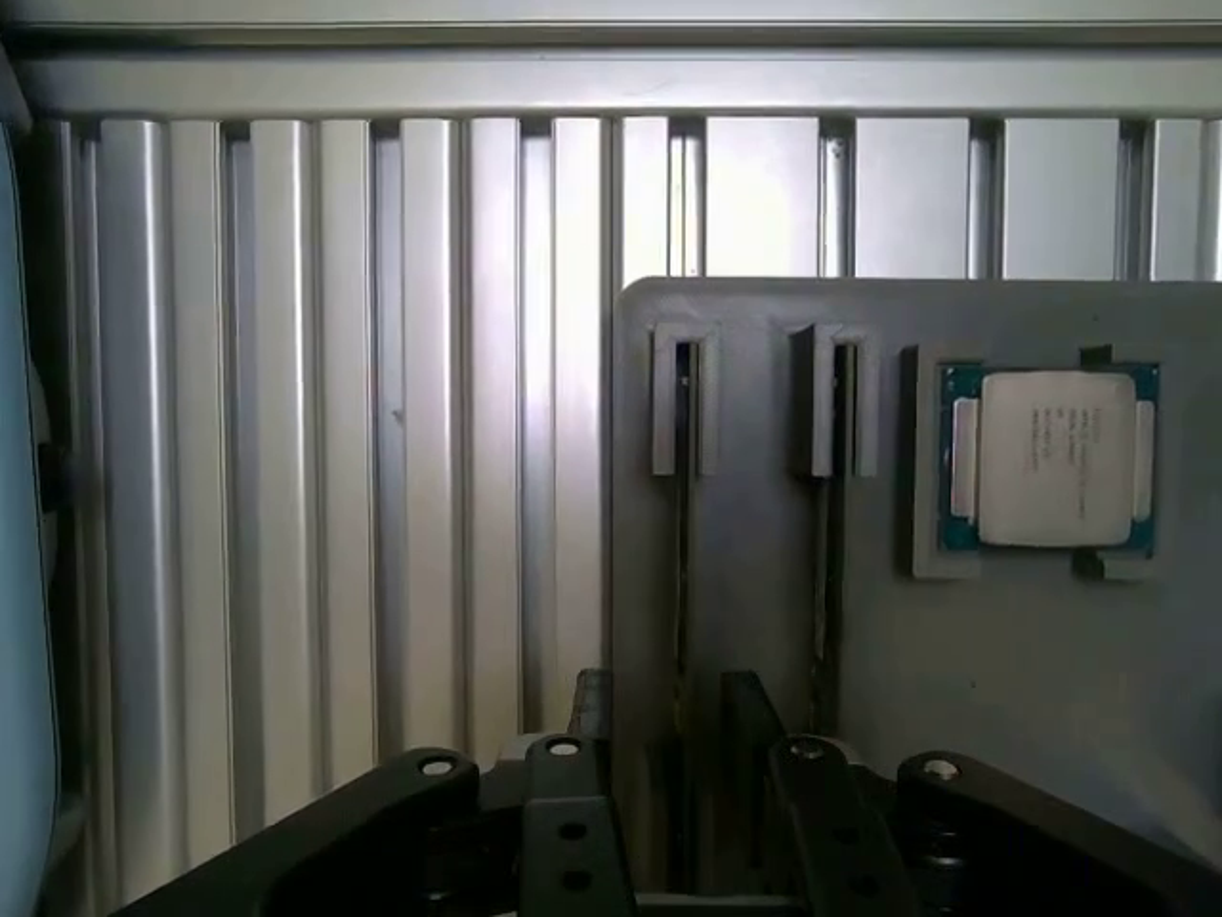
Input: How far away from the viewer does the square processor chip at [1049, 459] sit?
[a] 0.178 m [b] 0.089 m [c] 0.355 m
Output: a
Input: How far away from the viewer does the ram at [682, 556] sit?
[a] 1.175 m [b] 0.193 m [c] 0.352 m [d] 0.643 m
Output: b
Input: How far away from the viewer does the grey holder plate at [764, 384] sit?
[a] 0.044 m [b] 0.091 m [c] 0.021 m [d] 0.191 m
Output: d
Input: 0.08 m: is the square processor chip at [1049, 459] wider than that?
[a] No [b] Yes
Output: a
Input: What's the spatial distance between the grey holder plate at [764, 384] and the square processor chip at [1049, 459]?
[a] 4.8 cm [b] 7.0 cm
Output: b
